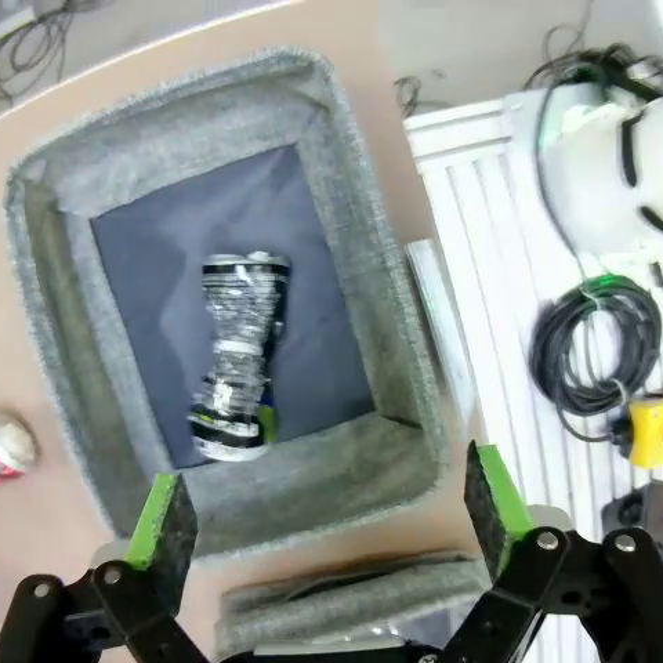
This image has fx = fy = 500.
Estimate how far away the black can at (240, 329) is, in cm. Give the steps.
Physical size ≈ 13.2 cm
Opposite edges: (228, 460), (248, 254)
Size in pixels = √((248 - 228)² + (460 - 254)²) = 207 px
Depth = focal length · physical size / size in pixels = 500 · 13.2 / 207 = 31.9 cm
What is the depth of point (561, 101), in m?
0.446
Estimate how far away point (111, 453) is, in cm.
32.2
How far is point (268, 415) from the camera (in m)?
0.334
